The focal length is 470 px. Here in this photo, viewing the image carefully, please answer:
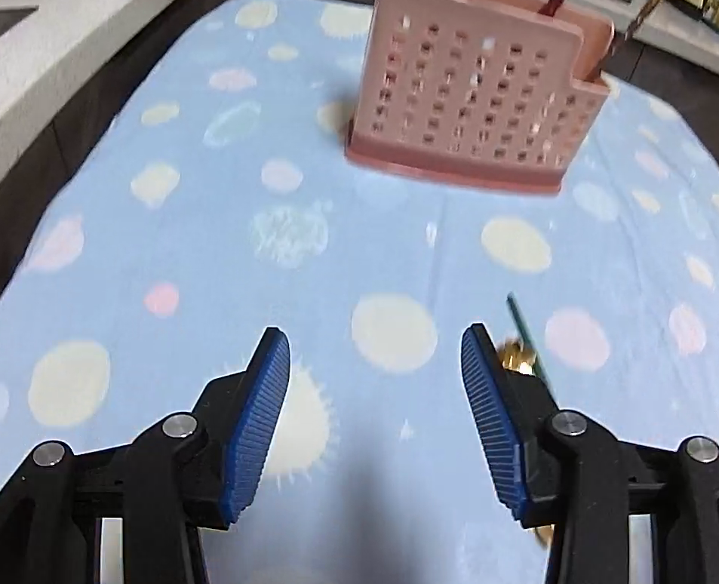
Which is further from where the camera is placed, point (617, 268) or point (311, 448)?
point (617, 268)

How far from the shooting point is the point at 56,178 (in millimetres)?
338

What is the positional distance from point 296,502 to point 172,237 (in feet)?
0.558

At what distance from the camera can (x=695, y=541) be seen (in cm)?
5.0

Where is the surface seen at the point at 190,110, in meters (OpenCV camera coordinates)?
(-0.141, -0.145, 0.343)

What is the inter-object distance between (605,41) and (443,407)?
29.6 centimetres

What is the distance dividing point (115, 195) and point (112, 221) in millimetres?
23

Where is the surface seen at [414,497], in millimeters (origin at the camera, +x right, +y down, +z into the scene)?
(26, 101, 210)

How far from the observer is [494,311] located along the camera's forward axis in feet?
0.922

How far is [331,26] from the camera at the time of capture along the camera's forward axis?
470 mm

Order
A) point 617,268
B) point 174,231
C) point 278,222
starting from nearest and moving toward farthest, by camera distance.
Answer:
1. point 174,231
2. point 278,222
3. point 617,268

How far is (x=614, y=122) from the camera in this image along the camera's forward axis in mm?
468

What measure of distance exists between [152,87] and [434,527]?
405 mm

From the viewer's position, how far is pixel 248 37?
441 mm

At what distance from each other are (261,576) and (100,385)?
122 millimetres

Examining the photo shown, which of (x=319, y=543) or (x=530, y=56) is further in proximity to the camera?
(x=530, y=56)

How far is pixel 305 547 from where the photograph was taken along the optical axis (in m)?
0.188

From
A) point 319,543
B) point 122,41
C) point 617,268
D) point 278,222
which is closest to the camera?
point 319,543

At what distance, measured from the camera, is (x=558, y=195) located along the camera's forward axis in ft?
1.185

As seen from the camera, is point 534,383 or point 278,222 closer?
point 534,383

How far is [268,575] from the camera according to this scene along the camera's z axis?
0.178 meters

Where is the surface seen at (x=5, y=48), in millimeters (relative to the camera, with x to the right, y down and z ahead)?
(-321, -197, 280)

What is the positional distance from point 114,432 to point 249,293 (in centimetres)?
11.0
